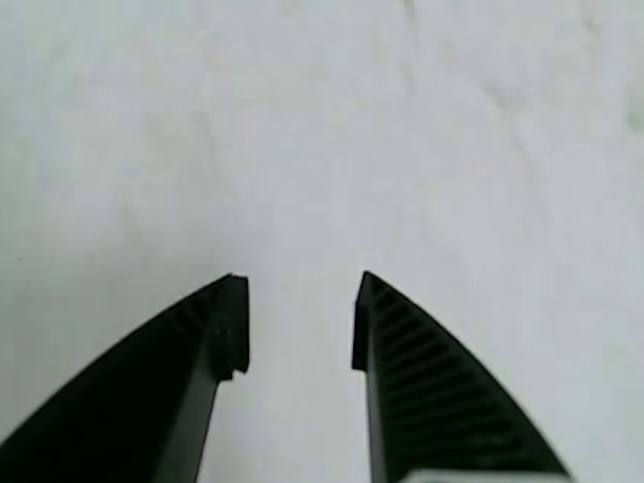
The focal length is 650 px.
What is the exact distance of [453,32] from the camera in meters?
0.205

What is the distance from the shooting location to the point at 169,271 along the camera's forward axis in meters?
0.192

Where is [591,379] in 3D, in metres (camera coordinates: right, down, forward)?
(0.070, 0.036, 0.177)

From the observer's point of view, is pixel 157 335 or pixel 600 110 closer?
pixel 157 335

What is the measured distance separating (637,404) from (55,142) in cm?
18.5

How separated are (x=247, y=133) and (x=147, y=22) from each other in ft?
0.182

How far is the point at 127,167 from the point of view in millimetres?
201

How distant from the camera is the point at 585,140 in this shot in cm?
19.3

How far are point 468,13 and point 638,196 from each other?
0.075 m

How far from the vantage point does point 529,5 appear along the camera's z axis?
20.5cm

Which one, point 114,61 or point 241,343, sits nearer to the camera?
point 241,343

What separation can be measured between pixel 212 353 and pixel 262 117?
10.6cm

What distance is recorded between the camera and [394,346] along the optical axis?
0.113 meters

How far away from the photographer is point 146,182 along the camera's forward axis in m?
0.200

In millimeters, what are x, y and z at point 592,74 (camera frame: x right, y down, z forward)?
(81, -50, 198)

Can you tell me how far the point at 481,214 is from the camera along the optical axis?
0.190 m

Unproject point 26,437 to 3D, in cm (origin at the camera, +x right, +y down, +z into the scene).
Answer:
(-3.9, 2.6, 8.6)

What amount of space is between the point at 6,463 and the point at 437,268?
13.0 centimetres

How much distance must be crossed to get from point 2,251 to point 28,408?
0.160 feet

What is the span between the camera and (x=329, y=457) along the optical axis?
0.176 m

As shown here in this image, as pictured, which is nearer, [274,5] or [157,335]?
[157,335]
